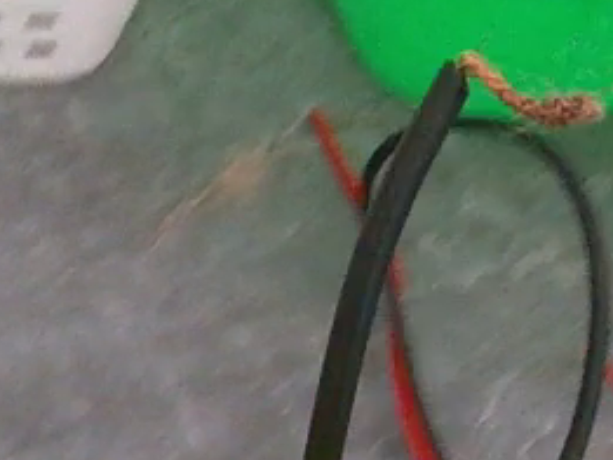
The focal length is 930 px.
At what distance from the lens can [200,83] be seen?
0.829ft

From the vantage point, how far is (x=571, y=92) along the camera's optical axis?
249 millimetres

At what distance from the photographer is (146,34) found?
25.9 centimetres

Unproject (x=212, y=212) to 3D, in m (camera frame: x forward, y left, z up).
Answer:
(0.228, 0.023, 0.004)

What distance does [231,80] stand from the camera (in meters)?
0.256

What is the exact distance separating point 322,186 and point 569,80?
71 mm

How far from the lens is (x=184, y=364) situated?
20.2 centimetres

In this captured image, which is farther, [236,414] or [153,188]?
[153,188]

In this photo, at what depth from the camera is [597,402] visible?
0.710 ft

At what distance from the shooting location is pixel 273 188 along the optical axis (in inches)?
9.31

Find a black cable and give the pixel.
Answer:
(365,308)

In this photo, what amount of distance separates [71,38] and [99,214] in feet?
0.137

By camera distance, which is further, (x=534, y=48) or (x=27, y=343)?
(x=534, y=48)

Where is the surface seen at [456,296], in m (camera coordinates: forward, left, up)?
(0.229, -0.037, -0.017)

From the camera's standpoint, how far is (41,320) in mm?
201

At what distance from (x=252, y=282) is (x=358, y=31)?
0.082 metres

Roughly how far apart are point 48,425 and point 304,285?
0.222 feet

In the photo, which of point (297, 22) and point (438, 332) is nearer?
point (438, 332)
